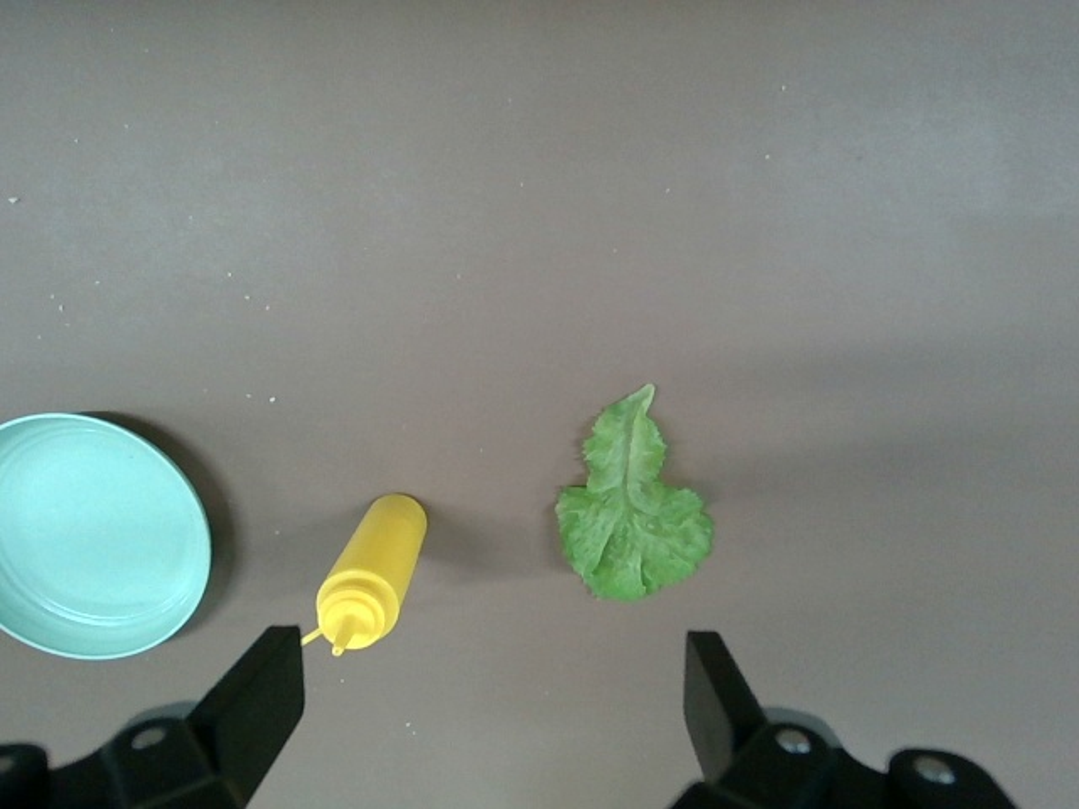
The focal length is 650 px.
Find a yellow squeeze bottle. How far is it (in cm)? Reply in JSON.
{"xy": [361, 594], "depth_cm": 36.1}
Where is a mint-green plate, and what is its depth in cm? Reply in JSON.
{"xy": [103, 521], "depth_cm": 50.4}
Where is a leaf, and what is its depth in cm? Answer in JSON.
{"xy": [634, 531], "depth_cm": 49.9}
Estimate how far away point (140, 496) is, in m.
0.498
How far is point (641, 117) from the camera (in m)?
0.446
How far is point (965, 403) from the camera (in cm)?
48.9
